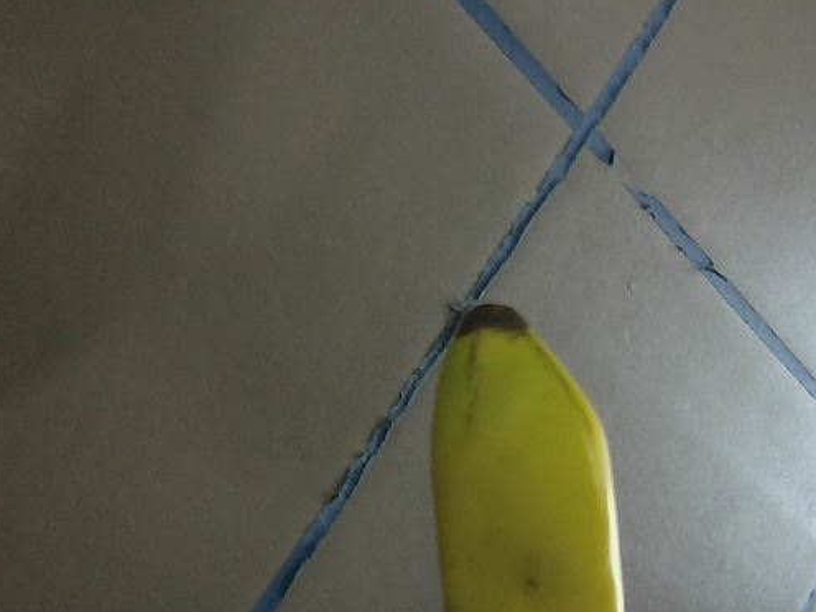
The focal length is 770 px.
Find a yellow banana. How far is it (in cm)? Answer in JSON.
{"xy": [522, 471], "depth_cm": 13.2}
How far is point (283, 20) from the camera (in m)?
0.292
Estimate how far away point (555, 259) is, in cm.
37.3
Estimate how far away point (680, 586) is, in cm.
45.6
